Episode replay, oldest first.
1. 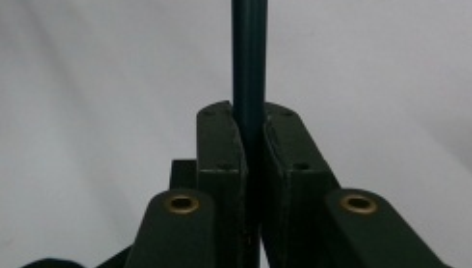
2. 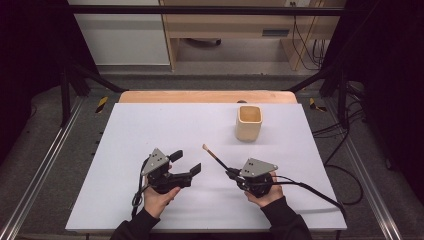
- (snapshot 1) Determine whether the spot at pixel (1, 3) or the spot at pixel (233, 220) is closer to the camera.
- the spot at pixel (233, 220)
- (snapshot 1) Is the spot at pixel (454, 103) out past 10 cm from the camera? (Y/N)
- Y
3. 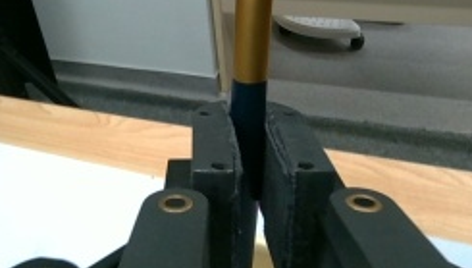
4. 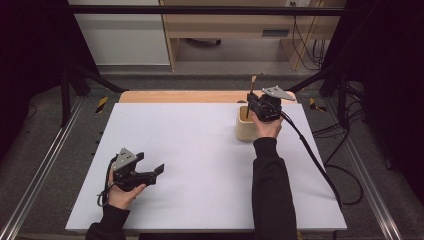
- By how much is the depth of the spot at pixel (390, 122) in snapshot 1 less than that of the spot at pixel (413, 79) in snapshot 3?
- 137.2 cm
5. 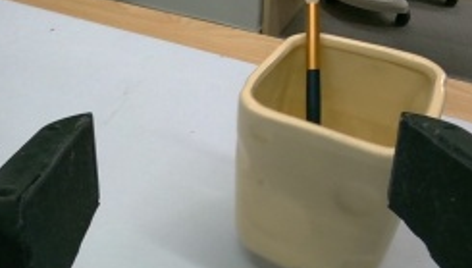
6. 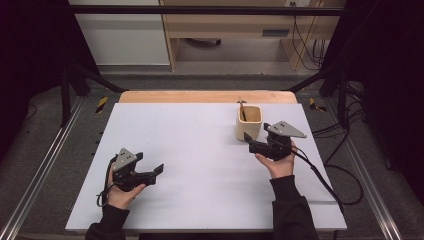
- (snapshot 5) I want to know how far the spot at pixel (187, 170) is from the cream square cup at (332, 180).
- approximately 14.2 cm
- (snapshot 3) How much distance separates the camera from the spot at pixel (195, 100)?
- approximately 156.8 cm
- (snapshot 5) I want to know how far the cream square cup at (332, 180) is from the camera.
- approximately 17.9 cm
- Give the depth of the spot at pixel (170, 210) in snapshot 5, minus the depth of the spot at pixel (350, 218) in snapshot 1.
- 20.6 cm
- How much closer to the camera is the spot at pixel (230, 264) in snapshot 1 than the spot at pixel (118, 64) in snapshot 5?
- 32.9 cm
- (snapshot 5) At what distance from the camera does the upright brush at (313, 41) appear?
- approximately 22.3 cm
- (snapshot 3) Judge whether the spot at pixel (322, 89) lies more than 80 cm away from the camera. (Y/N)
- Y
